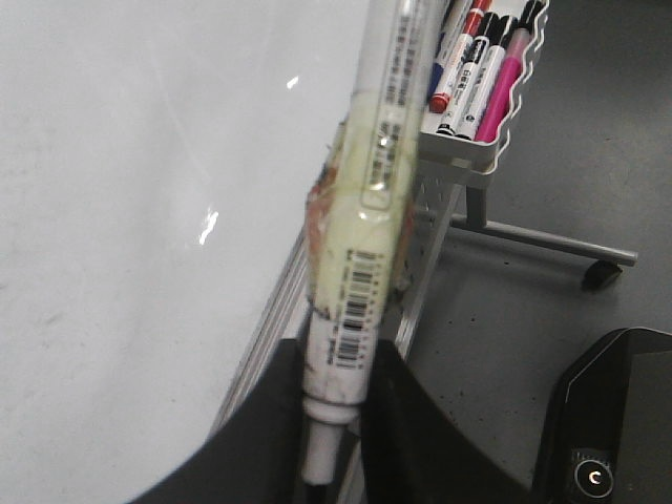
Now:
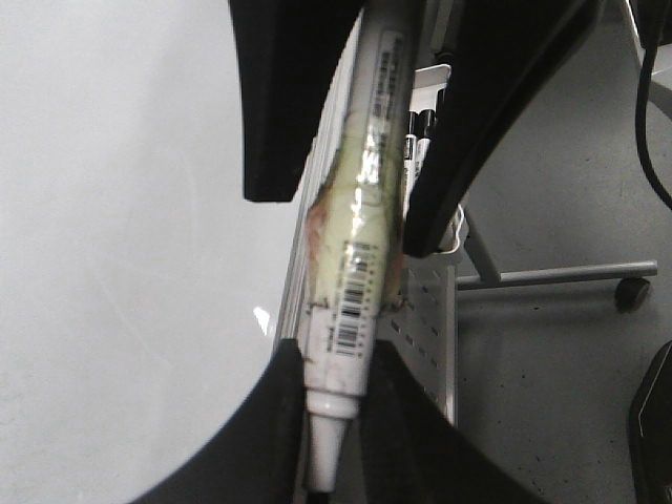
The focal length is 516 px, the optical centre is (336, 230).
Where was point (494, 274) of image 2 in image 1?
[480, 219]
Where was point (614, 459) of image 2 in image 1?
[530, 414]
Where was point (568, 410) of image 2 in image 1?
[504, 360]
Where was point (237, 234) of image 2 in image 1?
[310, 65]
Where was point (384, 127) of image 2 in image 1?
moved
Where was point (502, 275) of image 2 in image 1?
[487, 222]
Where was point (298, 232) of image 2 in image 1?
hidden
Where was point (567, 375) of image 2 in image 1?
[514, 330]
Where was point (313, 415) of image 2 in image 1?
moved
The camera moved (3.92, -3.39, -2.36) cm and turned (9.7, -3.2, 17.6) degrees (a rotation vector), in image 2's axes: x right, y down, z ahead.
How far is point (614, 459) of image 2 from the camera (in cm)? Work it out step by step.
Match in image 1: (530, 414)
Lens distortion: small
Without the rotation = (530, 414) rotated by (-9.7, 3.2, -17.6) degrees = (644, 444)
Disparity in x = 644 - 614 = 30 px
Pixels from centre = 644 - 336 = 308 px
Depth = (focal length * move right - pixels from centre * move ahead) / disparity = (516 * 3.92 - 308 * (-2.36)) / 30 = (2022.72 - (-726.88)) / 30 = 2749.6 / 30 = 91.7 cm
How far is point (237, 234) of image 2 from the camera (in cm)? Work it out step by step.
Match in image 1: (310, 65)
Lens distortion: small
Without the rotation = (310, 65) rotated by (-9.7, 3.2, -17.6) degrees = (305, 167)
Disparity in x = 305 - 237 = 68 px
Pixels from centre = 305 - 336 = -31 px
Depth = (focal length * move right - pixels from centre * move ahead) / disparity = (516 * 3.92 - (-31) * (-2.36)) / 68 = (2022.72 - 73.16) / 68 = 1949.56 / 68 = 28.7 cm
